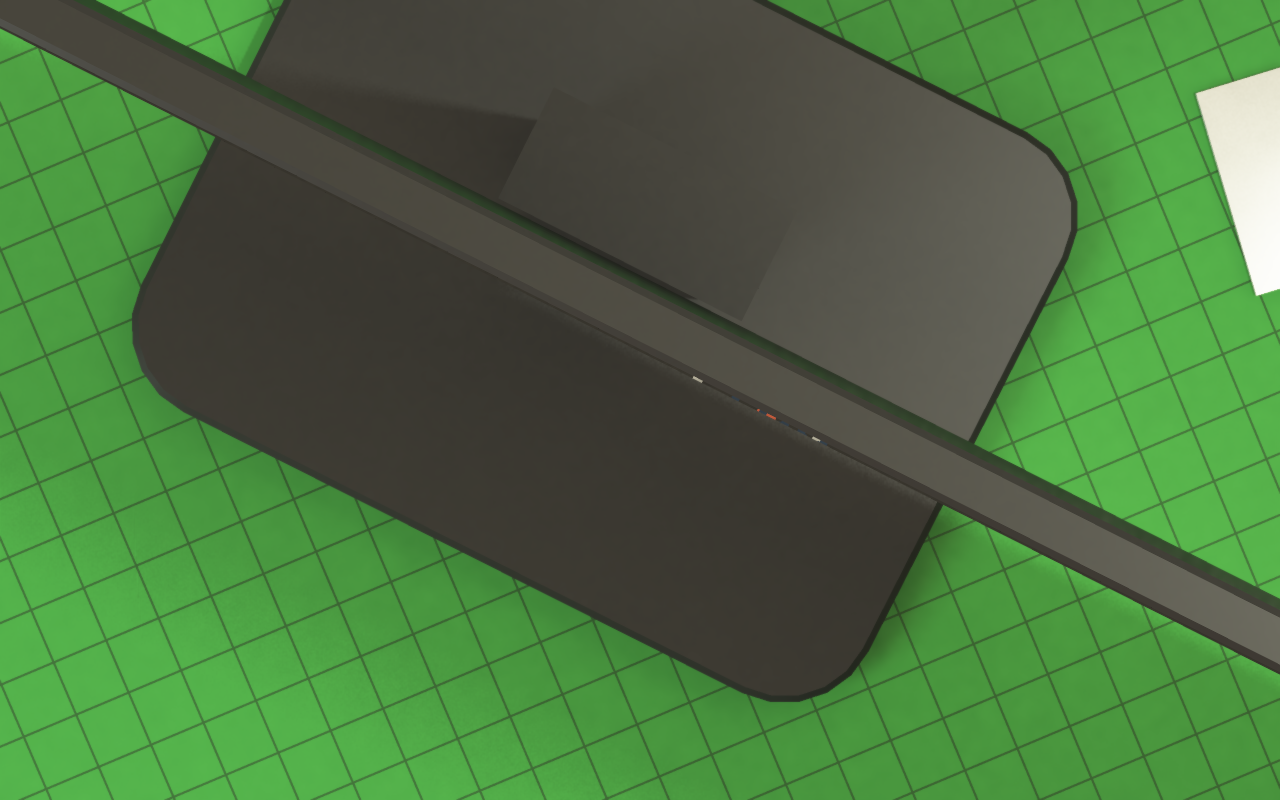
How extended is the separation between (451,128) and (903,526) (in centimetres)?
16.2

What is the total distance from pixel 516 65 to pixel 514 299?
0.063m

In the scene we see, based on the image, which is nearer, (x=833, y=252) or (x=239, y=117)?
(x=239, y=117)

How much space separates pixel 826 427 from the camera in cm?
57.3

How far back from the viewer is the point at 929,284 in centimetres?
107.7

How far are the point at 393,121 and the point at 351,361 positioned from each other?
0.065m

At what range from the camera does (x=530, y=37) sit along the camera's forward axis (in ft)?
3.520

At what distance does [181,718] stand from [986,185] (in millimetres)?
262

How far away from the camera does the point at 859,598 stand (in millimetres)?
1080

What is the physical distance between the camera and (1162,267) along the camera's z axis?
108.7 centimetres

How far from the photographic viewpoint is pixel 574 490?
107.8 cm

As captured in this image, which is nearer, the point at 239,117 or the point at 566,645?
the point at 239,117

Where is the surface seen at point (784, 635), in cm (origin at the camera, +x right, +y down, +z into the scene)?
(3.9, 6.4, 108.0)

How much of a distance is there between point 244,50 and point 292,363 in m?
0.086

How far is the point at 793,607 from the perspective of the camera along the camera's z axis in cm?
108.0

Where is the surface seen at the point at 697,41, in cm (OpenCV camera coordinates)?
(1.5, -9.6, 107.4)

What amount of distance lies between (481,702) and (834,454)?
0.118 meters

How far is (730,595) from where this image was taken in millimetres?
1080

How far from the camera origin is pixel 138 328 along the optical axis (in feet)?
3.528

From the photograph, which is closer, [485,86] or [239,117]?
[239,117]

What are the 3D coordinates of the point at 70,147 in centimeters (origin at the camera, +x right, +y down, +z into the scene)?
(-15.4, -6.8, 108.3)
